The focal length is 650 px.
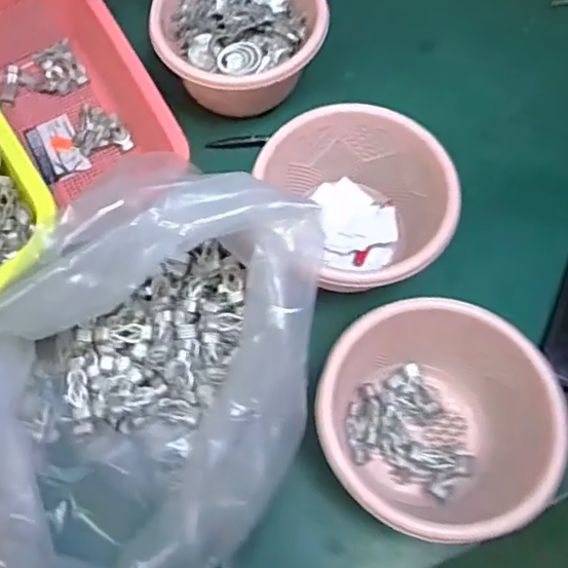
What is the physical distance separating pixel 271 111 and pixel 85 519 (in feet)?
1.247

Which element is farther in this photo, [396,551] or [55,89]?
[55,89]

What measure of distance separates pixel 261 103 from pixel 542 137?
0.839ft

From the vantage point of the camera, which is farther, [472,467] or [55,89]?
[55,89]

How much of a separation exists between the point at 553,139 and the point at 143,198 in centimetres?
39.5

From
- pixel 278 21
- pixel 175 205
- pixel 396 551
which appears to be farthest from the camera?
pixel 278 21

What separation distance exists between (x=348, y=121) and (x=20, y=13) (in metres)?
0.349

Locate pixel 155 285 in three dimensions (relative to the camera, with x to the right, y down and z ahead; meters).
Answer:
(-0.100, 0.001, 0.493)

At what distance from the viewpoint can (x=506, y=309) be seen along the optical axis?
54.0 centimetres

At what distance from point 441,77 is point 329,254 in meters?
0.218

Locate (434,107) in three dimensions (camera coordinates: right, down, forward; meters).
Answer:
(0.139, -0.165, 0.610)

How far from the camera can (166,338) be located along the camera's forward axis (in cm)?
45.8

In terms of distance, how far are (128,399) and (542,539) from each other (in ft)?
3.297

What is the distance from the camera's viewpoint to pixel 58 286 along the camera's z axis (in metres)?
0.401

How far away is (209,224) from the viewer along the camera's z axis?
38.9cm

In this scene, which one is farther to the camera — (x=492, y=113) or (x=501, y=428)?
(x=492, y=113)

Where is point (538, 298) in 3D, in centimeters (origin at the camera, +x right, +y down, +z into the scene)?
(20.4, 1.1, 53.9)

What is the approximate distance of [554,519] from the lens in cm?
116.6

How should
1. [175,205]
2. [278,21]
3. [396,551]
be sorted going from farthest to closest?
1. [278,21]
2. [396,551]
3. [175,205]

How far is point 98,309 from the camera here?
0.418 meters

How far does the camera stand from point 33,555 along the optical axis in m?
0.410

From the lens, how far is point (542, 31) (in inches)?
25.13

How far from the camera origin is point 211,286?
19.26 inches
